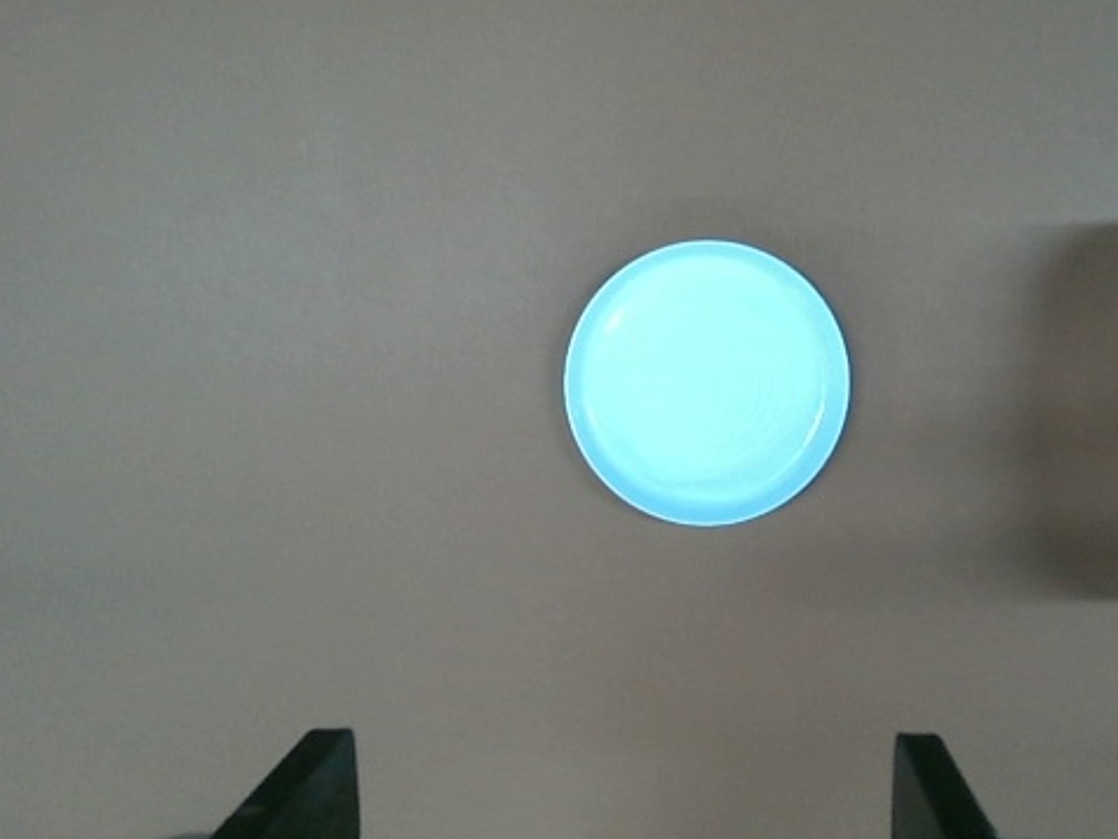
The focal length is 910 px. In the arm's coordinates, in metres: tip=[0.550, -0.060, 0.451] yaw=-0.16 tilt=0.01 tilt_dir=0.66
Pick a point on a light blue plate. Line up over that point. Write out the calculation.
Light blue plate: pixel (708, 377)
Going straight down, the gripper lands at: (660, 481)
Gap right in the picture ≈ 0.032 m
Gap up in the picture ≈ 0.069 m
Picture right, in the arm's axes = (cos(yaw), sin(yaw)) = (cos(-0.16), sin(-0.16)) = (0.987, -0.159)
Picture up, in the arm's axes = (-sin(yaw), cos(yaw)) = (0.159, 0.987)
Move = gap right · picture right + gap up · picture up = 0.032 · (0.987, -0.159) + 0.069 · (0.159, 0.987) = (0.043, 0.063) m
Target = tip + move = (0.550, -0.060) + (0.043, 0.063) = (0.593, 0.003) m
Length of the move = √(0.043² + 0.063²) = 0.076 m
Lined up before the move (within 0.02 m)? 0.076 ≥ 0.02, so no
